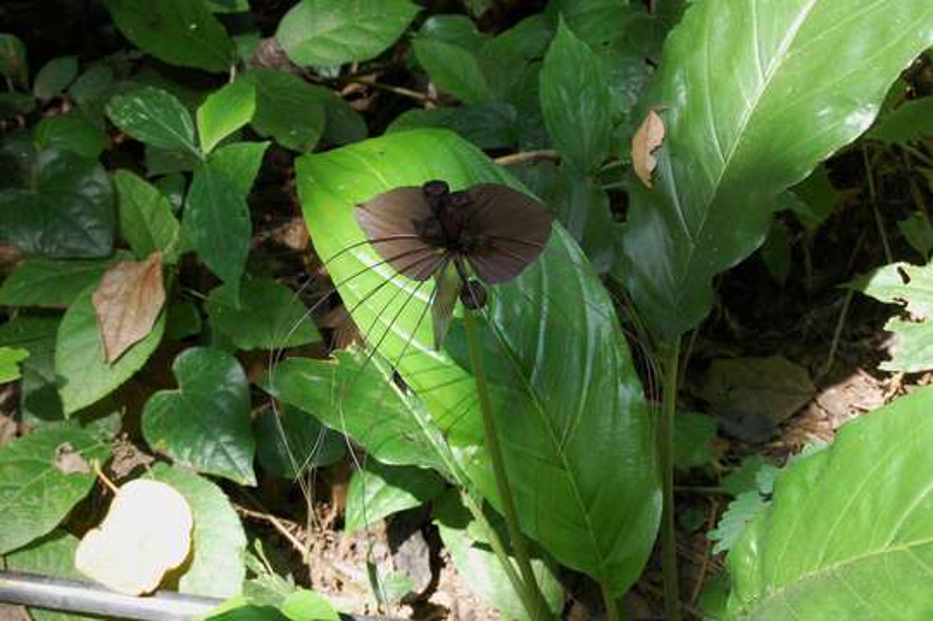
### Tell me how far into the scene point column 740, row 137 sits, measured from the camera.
1106 mm

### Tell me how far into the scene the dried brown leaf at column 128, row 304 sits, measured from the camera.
1279 mm

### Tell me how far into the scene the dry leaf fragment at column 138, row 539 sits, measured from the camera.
1195 mm

